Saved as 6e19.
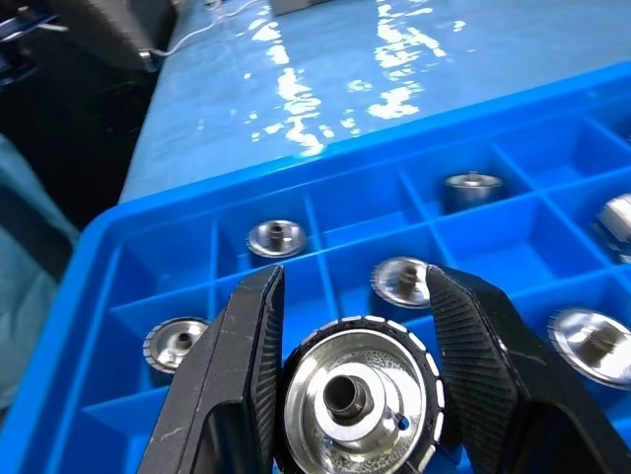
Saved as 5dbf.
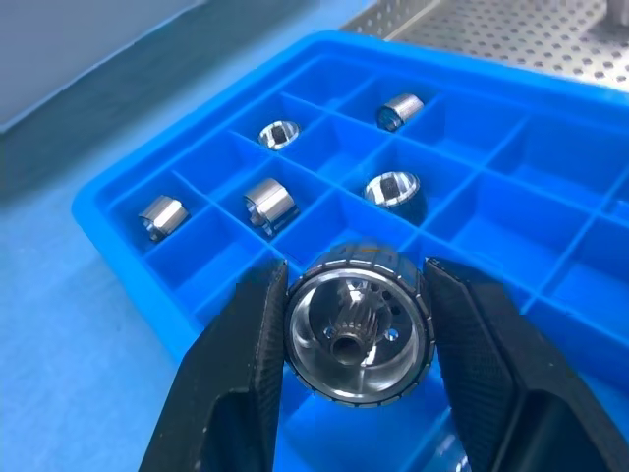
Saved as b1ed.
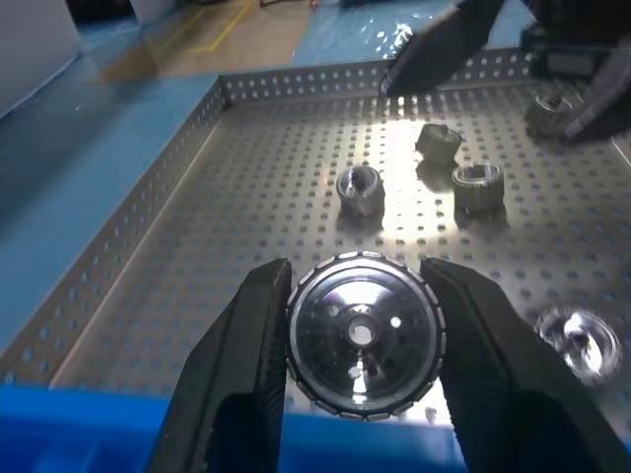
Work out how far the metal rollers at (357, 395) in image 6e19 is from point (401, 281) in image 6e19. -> Somewhere around 10.1 cm.
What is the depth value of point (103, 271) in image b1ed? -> The camera is 28.1 cm from point (103, 271) in image b1ed.
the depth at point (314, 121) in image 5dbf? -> About 27.8 cm.
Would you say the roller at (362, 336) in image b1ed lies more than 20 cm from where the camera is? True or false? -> false
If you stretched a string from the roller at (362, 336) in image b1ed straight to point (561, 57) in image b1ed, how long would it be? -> Estimated: 16.1 cm.
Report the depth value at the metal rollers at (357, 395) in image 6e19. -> 7.6 cm from the camera.
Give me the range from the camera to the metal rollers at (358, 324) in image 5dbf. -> 9.2 cm or so.
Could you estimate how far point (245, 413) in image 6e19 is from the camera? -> 6.1 cm or so.
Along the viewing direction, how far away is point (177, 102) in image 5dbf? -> Estimated at 40.3 cm.
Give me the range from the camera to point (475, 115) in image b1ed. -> 38.0 cm or so.
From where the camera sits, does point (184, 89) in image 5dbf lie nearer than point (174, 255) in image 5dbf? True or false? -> false
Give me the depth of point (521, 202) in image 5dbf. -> That's 19.1 cm.
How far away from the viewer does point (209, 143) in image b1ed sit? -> Approximately 42.6 cm.
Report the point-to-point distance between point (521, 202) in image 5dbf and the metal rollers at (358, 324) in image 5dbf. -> Roughly 14.2 cm in a straight line.
